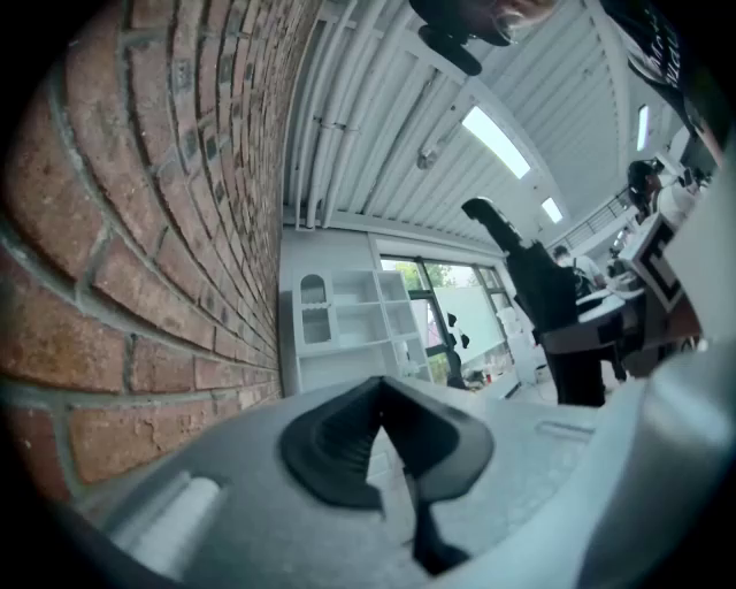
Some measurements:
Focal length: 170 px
Question: Ranking the surface at (259,372) and the surface at (454,220) by distance from the camera, which comes out farther?
Answer: surface at (454,220)

Question: Which is nearer to the camera, would you say: the surface at (493,327) or the surface at (290,367)?
Answer: surface at (290,367)

Question: I'm trying to figure out how much farther back the surface at (384,245) is than the surface at (262,261). Any idea? Report lengths in meters. Digits only.
Answer: 1.61

